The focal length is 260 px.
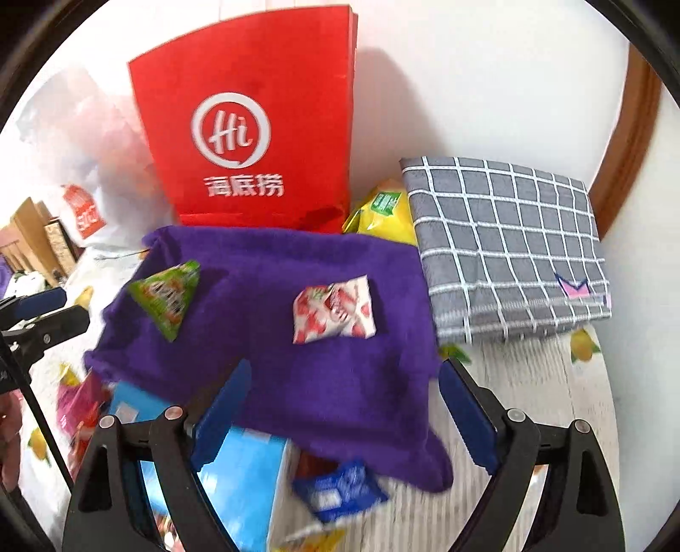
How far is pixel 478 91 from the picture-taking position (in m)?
0.24

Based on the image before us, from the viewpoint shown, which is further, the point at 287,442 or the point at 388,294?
the point at 388,294

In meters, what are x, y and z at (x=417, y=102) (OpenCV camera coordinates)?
(0.096, -0.246, 0.272)

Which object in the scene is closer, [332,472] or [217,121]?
[332,472]

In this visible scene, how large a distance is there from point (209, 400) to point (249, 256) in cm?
24.9

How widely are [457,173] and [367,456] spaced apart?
317 mm

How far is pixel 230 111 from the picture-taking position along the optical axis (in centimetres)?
18.0

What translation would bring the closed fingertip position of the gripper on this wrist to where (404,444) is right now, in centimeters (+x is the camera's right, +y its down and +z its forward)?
(4.0, 7.3, 2.8)

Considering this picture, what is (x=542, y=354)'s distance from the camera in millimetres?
237

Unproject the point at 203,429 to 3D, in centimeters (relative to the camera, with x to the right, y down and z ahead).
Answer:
(-4.3, 4.2, 6.2)

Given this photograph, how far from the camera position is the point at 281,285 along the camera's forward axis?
0.914ft

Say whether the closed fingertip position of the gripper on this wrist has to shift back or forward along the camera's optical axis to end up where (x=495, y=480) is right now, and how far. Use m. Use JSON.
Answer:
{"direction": "back", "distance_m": 0.086}

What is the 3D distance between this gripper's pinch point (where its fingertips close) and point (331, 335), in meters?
0.11

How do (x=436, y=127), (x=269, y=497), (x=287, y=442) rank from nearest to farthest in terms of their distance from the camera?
1. (x=269, y=497)
2. (x=287, y=442)
3. (x=436, y=127)

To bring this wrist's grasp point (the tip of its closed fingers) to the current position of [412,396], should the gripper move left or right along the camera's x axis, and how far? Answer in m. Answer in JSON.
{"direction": "right", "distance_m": 0.051}

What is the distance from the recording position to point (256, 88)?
166 mm

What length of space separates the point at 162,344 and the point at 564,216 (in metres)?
0.55

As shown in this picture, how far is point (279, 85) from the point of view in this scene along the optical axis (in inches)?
6.50

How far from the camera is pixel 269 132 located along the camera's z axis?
0.20 meters

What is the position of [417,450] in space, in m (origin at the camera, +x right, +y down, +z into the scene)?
(0.051, 0.113, 0.153)

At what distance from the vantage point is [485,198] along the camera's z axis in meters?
0.28

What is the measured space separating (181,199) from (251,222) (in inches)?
4.01

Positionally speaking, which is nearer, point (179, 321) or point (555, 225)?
point (179, 321)

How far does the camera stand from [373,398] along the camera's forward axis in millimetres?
207

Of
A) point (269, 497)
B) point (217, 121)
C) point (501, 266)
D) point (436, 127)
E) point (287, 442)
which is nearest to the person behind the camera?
point (269, 497)

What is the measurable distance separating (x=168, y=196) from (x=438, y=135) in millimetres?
371

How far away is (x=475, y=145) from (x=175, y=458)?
0.43 m
